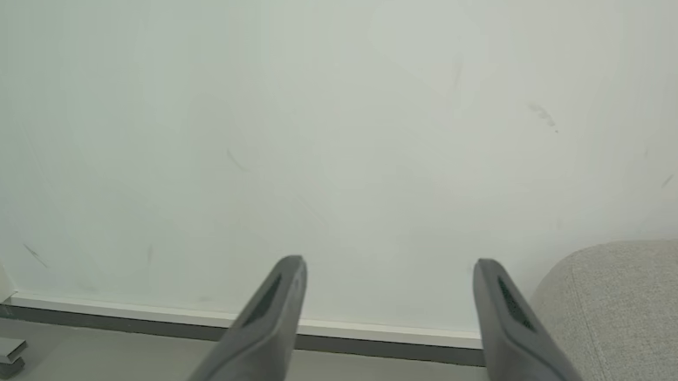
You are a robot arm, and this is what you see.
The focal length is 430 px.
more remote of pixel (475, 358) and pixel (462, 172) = pixel (475, 358)
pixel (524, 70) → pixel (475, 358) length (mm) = 464
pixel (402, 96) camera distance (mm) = 547
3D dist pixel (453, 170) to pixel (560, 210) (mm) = 155
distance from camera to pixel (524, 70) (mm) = 492
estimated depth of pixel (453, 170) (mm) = 565
